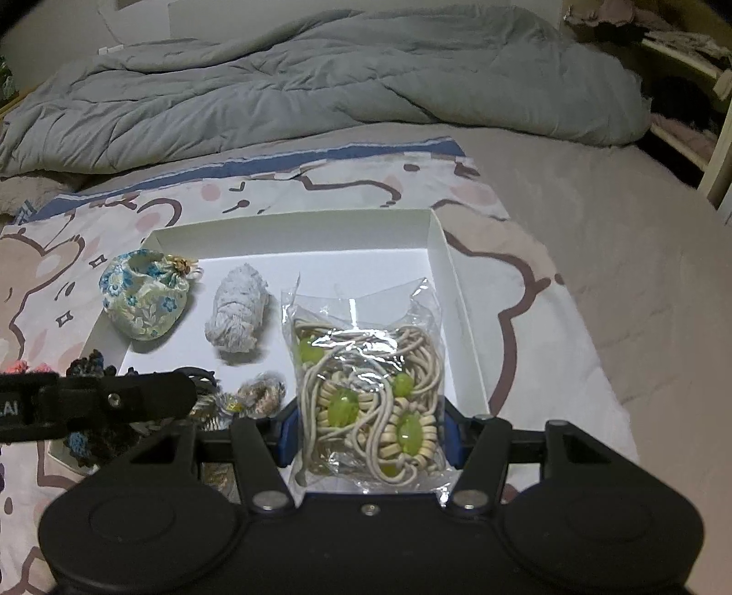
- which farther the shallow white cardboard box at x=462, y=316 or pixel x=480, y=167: Pixel x=480, y=167.
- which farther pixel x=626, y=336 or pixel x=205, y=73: Pixel x=205, y=73.
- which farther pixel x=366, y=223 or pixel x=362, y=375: Pixel x=366, y=223.
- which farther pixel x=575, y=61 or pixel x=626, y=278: Pixel x=575, y=61.
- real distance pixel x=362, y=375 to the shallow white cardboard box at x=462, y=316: 13cm.
